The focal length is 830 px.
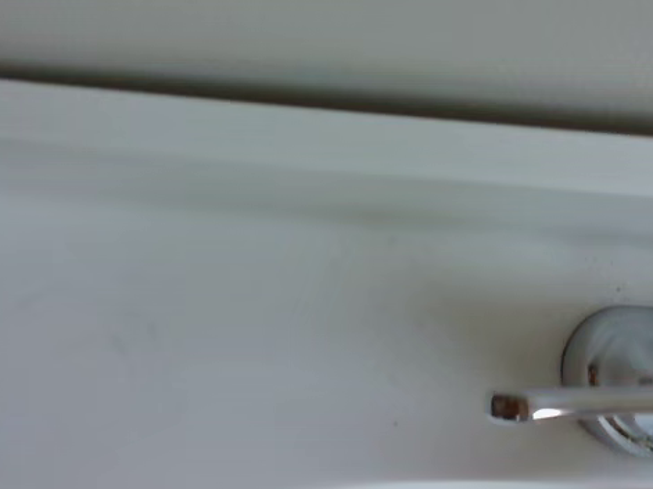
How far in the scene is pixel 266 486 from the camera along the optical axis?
0.30m

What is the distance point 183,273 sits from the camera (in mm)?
304

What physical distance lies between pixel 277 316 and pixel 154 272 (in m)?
0.05

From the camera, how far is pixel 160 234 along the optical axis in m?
0.30

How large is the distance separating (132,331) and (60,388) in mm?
31

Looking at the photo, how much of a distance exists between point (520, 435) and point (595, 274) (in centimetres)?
6.6

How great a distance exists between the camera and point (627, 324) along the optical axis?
0.985 ft

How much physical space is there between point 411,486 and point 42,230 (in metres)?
0.16

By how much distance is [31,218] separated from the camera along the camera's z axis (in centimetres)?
30.4

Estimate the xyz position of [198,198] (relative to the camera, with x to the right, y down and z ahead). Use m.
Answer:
(-0.045, -0.016, 0.298)

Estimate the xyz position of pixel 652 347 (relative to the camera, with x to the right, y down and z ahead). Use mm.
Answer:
(116, 37, 292)

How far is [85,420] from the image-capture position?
0.982 feet

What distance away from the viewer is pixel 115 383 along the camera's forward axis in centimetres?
30.0

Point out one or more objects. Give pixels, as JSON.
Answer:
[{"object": "lever handle", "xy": [584, 403]}]

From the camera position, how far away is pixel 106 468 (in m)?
0.30
